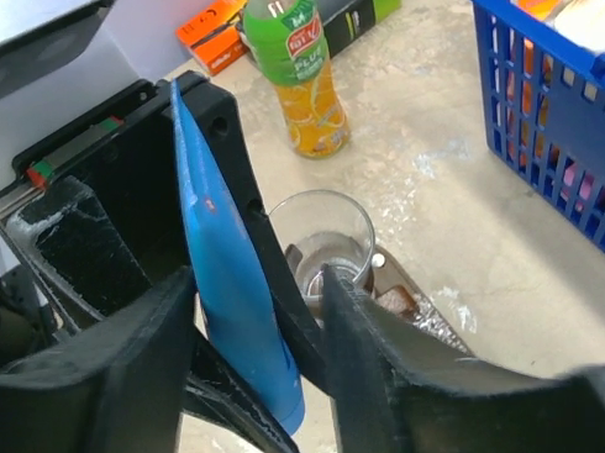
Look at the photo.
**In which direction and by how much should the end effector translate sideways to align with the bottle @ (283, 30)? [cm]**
From here, 2cm right.

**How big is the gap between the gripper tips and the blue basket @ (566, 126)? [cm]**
The blue basket @ (566, 126) is 29cm away.

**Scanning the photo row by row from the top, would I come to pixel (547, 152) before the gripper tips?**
Yes.

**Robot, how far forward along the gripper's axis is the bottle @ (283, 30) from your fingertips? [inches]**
About 11in, forward only.

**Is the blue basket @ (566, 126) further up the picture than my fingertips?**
Yes.

